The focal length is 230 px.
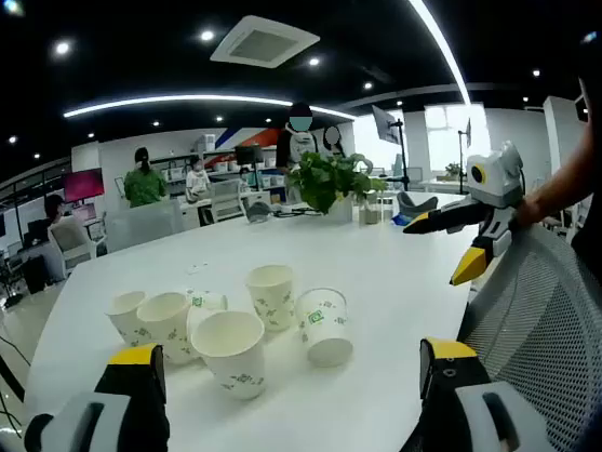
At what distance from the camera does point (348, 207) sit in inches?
36.99

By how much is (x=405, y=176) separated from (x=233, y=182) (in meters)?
2.227

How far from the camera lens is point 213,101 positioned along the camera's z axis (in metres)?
4.227

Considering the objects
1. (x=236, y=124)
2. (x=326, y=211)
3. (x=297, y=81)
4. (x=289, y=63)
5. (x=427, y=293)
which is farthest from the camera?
(x=236, y=124)

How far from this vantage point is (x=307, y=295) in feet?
0.958

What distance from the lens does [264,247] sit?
2.390 feet

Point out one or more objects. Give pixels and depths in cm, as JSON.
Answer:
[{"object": "white table", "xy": [372, 293], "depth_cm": 38.7}]

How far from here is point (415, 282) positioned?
399 millimetres

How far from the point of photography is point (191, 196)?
3.820m

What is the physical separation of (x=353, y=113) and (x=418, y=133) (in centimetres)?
189.0

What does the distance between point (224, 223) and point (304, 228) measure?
0.552 meters

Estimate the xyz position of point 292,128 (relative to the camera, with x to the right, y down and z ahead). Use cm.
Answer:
(-6.3, -78.5, 172.0)

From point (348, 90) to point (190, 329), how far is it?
5.620 m

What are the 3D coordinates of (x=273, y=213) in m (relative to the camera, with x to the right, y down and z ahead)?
(-0.151, -0.070, 1.275)

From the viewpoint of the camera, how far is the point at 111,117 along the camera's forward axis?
2.929 metres

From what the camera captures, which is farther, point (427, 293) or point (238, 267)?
point (238, 267)

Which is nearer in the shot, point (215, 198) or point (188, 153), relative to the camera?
point (215, 198)

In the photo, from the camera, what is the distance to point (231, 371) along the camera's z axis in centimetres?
16.8
